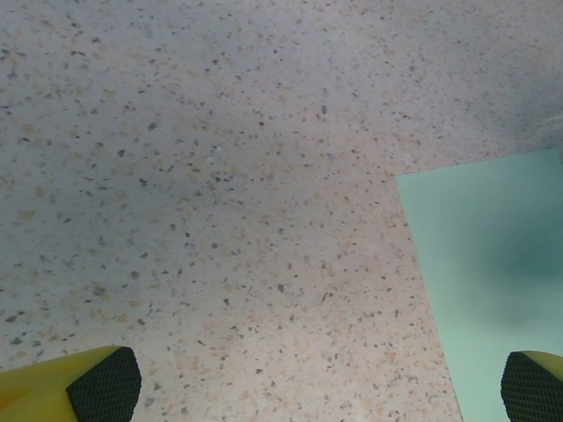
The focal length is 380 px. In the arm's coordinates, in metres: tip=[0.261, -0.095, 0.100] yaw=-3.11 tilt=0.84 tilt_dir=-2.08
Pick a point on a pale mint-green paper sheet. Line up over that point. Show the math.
Pale mint-green paper sheet: at (510, 281)
Spot straight below the gripper: (219, 341)
Offset right in the picture ≈ 0.206 m
Offset up in the picture ≈ 0.034 m
Picture right, in the arm's axes = (cos(yaw), sin(yaw)) = (cos(-3.11), sin(-3.11)) = (-1.000, -0.032)
Picture up, in the arm's axes = (-sin(yaw), cos(yaw)) = (0.032, -1.000)
Move = offset right * picture right + offset up * picture up = 0.206 * (-1.000, -0.032) + 0.034 * (0.032, -1.000) = (-0.205, -0.041) m
New position = tip + move = (0.261, -0.095) + (-0.205, -0.041) = (0.056, -0.136) m
Distance to move = sqrt((-0.205)^2 + (-0.041)^2) = 0.209 m
Lined up before the move (within 0.02 m)? 0.209 >= 0.02, so no
